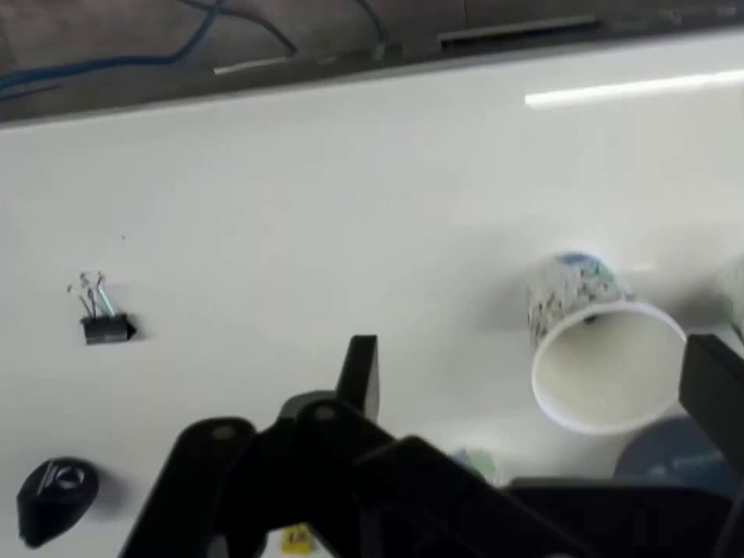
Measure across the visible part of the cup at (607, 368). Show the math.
Real size ≈ 10.5 cm
Opposite edges: (603, 264), (610, 433)
Apparent size = √((610 − 603)² + (433 − 264)²) = 169 px
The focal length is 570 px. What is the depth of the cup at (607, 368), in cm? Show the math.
Distance = focal length × real size ÷ apparent size = 570 × 10.5 ÷ 169 = 35.4 cm
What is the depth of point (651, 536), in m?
0.09
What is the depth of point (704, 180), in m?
0.38
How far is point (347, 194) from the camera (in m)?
0.39
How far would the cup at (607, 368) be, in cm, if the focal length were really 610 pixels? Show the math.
Distance = focal length × real size ÷ apparent size = 610 × 10.5 ÷ 169 = 37.9 cm
